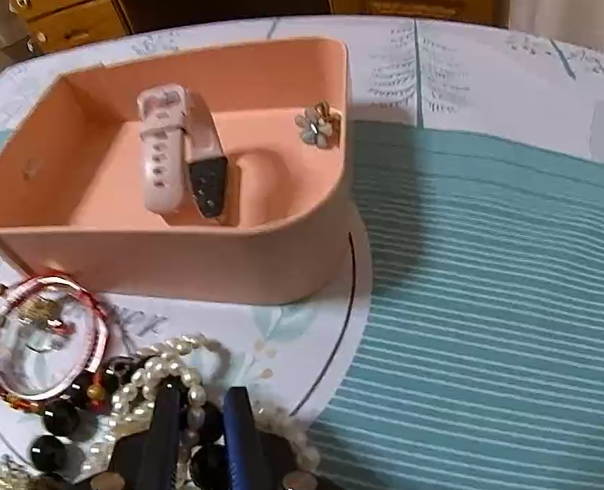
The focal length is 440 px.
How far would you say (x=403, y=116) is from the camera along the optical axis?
22.6 cm

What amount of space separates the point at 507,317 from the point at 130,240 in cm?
14.2

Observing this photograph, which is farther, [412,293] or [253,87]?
[253,87]

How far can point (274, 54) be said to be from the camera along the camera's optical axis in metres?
0.21

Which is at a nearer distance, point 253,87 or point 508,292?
point 508,292

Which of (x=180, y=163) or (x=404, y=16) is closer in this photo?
(x=180, y=163)

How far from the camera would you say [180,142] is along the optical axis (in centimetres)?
15.3

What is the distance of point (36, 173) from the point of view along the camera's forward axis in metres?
0.21

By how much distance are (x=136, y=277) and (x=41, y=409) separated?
0.07m

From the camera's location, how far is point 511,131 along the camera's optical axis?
0.21 meters

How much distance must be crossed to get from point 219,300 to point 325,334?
4.4 cm

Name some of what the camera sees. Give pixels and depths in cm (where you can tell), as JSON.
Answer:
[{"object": "red cord bracelet", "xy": [49, 351]}, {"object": "teal striped cloth", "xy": [516, 329], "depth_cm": 14.8}, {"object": "pink box", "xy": [198, 259], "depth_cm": 14.5}, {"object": "black bead bracelet", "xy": [209, 468]}, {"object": "pink watch", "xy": [171, 154], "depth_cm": 15.0}]

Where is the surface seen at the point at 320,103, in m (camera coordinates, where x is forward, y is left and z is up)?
(0.207, -0.011, 0.070)

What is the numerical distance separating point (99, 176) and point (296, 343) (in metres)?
0.16

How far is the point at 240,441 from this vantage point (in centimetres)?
8.9

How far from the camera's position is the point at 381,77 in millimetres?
251

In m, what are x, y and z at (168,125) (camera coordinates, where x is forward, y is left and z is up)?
(0.153, 0.048, 0.046)

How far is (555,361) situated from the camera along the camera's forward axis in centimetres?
13.8
